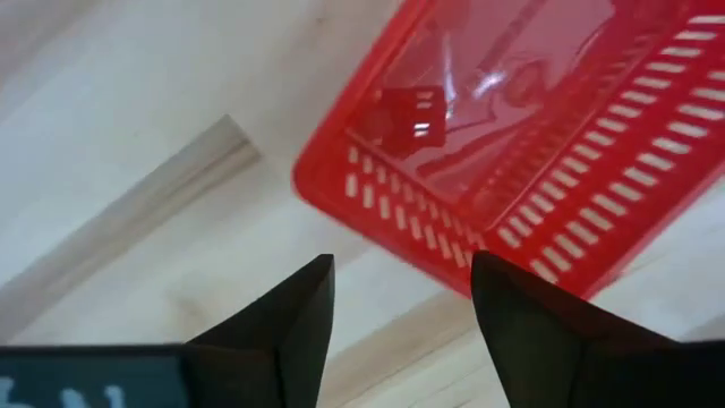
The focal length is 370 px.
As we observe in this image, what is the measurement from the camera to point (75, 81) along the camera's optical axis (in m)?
0.142

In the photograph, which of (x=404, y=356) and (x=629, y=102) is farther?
(x=404, y=356)

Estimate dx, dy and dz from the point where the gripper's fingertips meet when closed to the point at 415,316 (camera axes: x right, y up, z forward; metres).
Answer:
(0.019, -0.045, 0.101)

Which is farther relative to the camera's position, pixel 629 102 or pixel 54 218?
pixel 54 218

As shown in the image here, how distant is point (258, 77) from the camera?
0.488 ft

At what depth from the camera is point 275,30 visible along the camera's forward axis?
142 millimetres

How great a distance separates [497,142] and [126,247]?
0.178 m

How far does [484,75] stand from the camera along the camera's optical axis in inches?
5.80

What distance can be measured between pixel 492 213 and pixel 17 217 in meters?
0.213

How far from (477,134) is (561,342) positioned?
0.107 m

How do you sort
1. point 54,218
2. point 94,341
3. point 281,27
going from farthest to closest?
point 94,341 > point 54,218 > point 281,27

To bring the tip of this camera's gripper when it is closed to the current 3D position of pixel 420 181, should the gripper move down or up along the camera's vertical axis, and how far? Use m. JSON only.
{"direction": "up", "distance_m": 0.029}

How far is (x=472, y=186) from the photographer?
0.537 ft

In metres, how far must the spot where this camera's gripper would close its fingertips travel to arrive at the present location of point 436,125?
0.071

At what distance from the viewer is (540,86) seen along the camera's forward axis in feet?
0.496

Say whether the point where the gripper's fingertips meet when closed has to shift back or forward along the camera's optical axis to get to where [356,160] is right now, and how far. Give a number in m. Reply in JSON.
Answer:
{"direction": "forward", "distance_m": 0.034}

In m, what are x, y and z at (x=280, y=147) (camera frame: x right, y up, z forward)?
(-0.036, 0.025, 0.162)

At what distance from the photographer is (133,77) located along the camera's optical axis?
144mm

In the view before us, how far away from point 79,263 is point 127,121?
7.7cm

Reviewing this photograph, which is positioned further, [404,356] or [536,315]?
[404,356]

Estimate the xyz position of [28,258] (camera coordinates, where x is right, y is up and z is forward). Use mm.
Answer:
(-157, -25, 171)

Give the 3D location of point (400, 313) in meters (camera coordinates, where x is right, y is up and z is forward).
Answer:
(0.021, -0.061, 0.208)

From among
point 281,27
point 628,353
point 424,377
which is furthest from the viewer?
point 424,377

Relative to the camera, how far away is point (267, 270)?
18.7cm

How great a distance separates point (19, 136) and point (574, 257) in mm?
224

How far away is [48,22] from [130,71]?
3.0cm

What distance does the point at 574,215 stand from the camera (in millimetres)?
142
